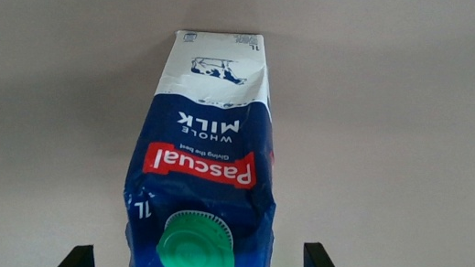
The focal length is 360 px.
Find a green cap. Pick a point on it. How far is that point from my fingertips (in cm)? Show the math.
Where the fingertips would meet: pixel (199, 249), depth ≈ 16.4 cm
Green cap: pixel (195, 247), depth ≈ 14.9 cm
Ahead = object depth - fingertip depth = 14.9 - 16.4 = -1.5 cm
Right of the fingertips ≈ -0.1 cm
Down from the fingertips ≈ -0.6 cm
Straight-line distance = sqrt(ahead^2 + right^2 + down^2) = sqrt((-1.5)^2 + (-0.1)^2 + (-0.6)^2) = 1.6 cm
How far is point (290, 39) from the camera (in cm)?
31.2
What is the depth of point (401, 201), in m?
0.41
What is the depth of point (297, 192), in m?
0.41
